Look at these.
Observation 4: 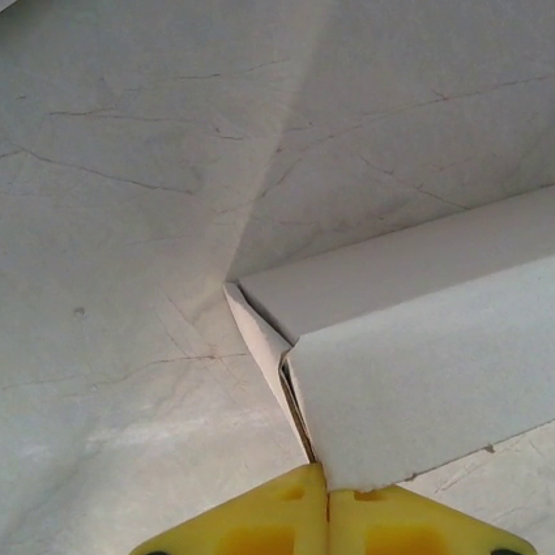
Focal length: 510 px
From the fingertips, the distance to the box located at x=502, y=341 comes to 43 millimetres.
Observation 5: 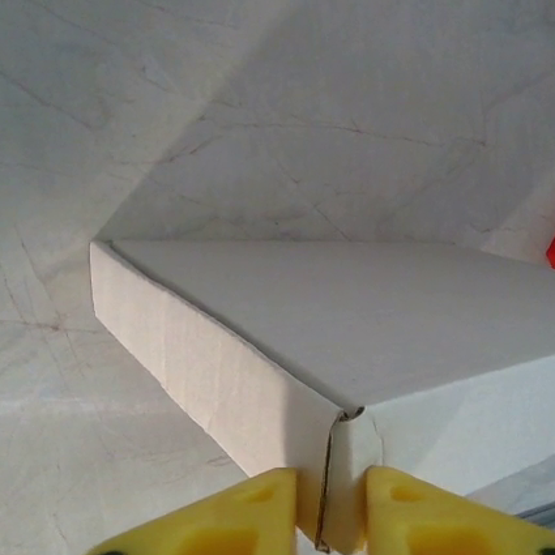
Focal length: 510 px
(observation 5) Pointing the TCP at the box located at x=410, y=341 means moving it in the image up.
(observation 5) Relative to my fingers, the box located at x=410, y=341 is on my right.
